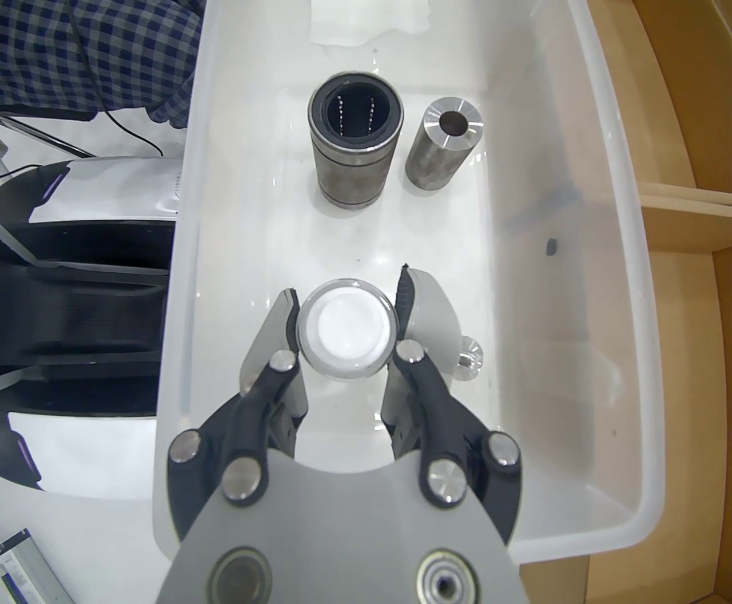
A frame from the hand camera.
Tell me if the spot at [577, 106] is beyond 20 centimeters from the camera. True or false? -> false
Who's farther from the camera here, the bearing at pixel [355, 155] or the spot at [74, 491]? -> the spot at [74, 491]
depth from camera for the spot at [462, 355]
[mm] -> 150 millimeters
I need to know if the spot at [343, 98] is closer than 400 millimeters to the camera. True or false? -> true
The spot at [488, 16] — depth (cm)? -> 16.2 centimeters
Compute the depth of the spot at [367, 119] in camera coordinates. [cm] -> 16.2 centimeters
